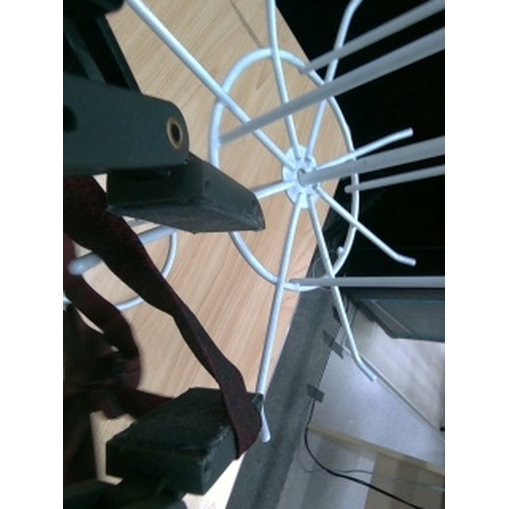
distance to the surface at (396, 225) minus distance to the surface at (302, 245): 1.08 meters
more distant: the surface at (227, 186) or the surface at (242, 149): The surface at (242, 149)
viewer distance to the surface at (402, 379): 2.31 meters
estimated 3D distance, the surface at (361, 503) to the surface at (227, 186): 2.33 meters
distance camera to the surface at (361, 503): 1.82 meters
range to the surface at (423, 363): 2.58 meters
